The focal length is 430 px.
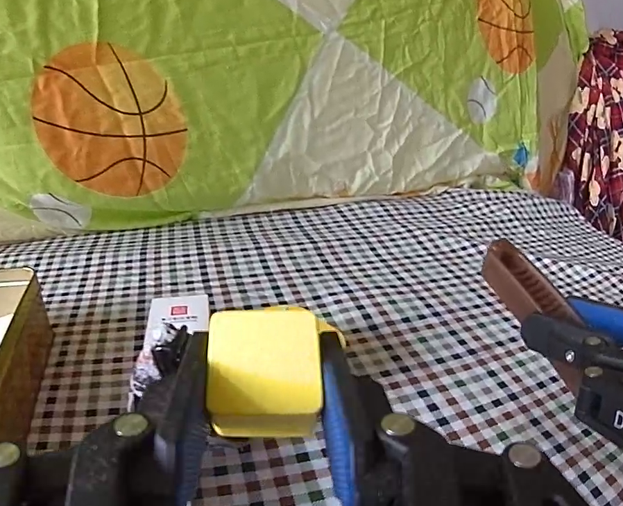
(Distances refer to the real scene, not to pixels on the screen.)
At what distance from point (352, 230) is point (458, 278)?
13.4cm

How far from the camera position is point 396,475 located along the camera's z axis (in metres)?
0.072

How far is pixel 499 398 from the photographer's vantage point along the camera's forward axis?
23.1 centimetres

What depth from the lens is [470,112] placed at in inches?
21.15

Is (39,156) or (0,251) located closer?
(39,156)

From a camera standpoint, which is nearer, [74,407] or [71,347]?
[74,407]

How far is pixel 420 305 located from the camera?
32.5 centimetres

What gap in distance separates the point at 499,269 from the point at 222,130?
12.04 inches

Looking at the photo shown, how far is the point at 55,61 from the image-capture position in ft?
1.009

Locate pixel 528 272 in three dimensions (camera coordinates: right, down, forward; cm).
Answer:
(11.7, 1.1, 20.6)

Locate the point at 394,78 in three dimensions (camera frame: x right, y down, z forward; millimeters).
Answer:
(103, -206, 470)

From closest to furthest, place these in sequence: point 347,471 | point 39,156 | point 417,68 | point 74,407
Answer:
point 347,471 → point 74,407 → point 39,156 → point 417,68

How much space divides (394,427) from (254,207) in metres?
0.407

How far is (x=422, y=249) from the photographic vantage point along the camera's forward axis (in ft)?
1.381

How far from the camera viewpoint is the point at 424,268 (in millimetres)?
383

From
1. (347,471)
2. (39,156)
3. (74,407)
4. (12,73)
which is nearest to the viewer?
(347,471)

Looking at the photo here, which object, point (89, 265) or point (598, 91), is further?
point (598, 91)

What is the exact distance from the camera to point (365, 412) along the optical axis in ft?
0.280

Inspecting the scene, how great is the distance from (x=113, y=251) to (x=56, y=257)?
60 millimetres

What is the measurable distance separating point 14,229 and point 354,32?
1.429 feet

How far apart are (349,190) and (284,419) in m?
0.431

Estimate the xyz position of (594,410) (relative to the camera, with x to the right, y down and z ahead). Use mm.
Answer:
(95, 52, 111)

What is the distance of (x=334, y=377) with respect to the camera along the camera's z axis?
0.098 meters
